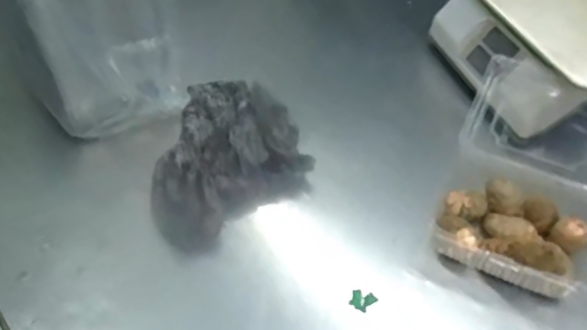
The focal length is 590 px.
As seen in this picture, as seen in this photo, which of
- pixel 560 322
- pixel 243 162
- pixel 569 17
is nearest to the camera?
pixel 560 322

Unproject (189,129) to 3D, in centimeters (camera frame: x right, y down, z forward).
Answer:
(-13.3, -4.6, 74.3)

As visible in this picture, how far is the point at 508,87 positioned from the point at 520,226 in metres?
0.185

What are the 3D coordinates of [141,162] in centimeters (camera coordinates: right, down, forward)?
(-19.4, -0.4, 73.7)

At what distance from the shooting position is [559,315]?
0.646 metres

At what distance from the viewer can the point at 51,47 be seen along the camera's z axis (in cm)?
66.2

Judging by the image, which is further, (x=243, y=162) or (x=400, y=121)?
(x=400, y=121)

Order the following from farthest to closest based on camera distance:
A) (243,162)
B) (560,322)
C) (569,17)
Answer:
(569,17), (243,162), (560,322)

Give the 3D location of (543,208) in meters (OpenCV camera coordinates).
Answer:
(0.271, 0.048, 0.683)

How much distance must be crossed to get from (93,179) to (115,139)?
0.073 metres

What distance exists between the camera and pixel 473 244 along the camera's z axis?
25.74 inches

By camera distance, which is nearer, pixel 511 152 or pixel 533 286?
pixel 533 286

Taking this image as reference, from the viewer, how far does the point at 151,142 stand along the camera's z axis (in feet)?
2.520

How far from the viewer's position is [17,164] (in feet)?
2.450

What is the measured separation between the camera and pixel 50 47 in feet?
2.162

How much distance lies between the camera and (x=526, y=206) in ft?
2.260

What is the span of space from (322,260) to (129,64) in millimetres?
344

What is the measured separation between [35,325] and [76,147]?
259 millimetres

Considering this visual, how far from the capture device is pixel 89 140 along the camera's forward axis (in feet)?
2.518

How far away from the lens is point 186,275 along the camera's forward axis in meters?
0.652

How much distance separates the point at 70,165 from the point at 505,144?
0.544 metres

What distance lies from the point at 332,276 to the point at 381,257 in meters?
0.062

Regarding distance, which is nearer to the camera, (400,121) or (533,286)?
(533,286)
